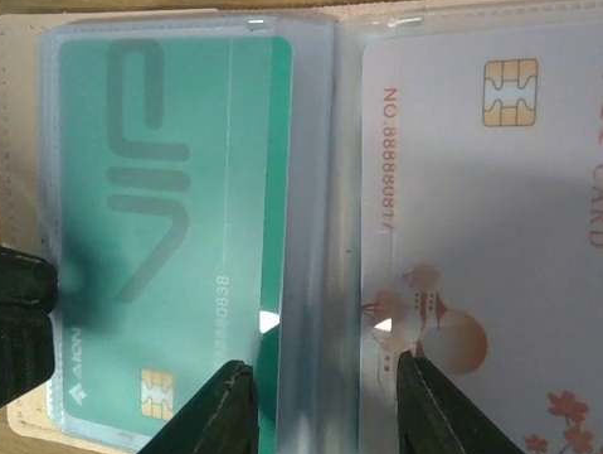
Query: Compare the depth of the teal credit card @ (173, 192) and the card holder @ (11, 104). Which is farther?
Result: the card holder
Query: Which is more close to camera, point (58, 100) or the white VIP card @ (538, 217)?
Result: the white VIP card @ (538, 217)
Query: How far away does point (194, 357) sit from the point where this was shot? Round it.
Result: about 11 cm
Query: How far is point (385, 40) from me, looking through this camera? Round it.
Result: about 9 cm
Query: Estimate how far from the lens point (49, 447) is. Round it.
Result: about 13 cm
